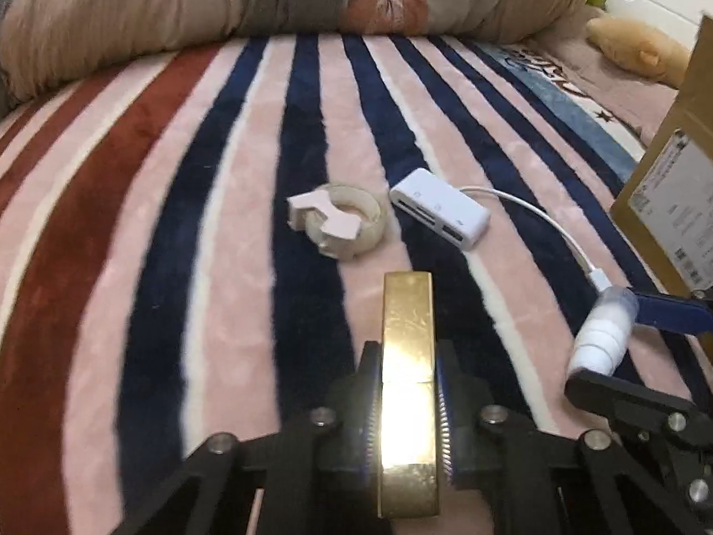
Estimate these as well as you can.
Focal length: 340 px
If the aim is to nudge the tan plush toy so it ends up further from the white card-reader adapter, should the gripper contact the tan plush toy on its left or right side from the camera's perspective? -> left
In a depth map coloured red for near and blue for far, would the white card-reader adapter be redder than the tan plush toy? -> yes
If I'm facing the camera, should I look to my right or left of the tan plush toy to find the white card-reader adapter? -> right
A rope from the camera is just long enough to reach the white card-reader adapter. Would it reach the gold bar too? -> yes
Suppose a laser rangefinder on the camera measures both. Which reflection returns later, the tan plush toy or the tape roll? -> the tan plush toy
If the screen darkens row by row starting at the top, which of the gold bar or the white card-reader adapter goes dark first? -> the white card-reader adapter
